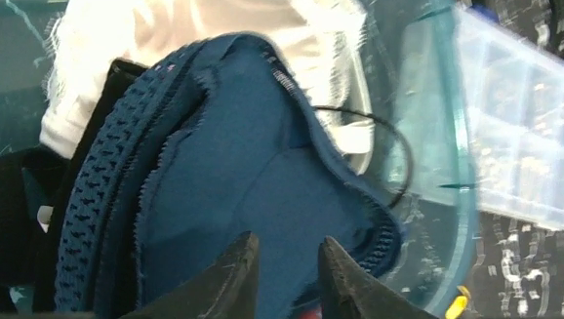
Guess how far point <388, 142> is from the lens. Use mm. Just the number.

286

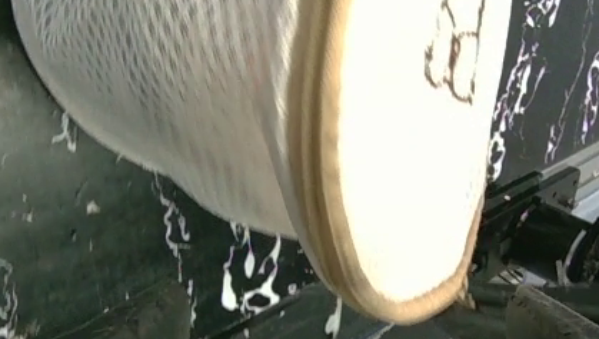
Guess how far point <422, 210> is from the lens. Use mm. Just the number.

185

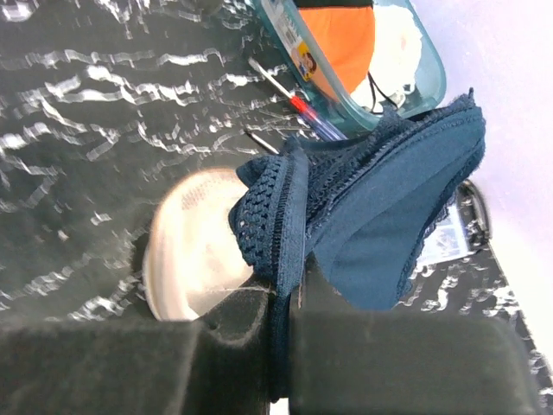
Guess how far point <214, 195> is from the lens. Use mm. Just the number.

340

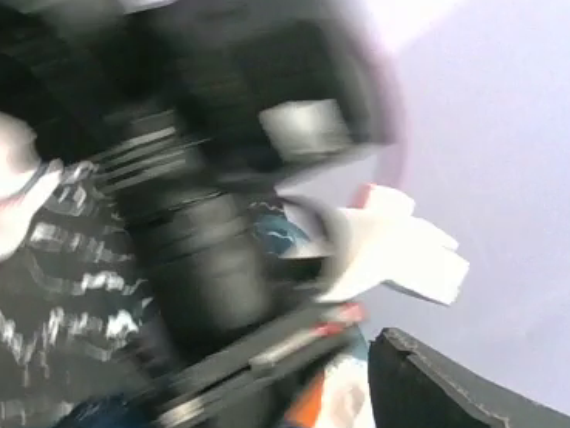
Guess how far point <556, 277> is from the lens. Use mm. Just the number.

795

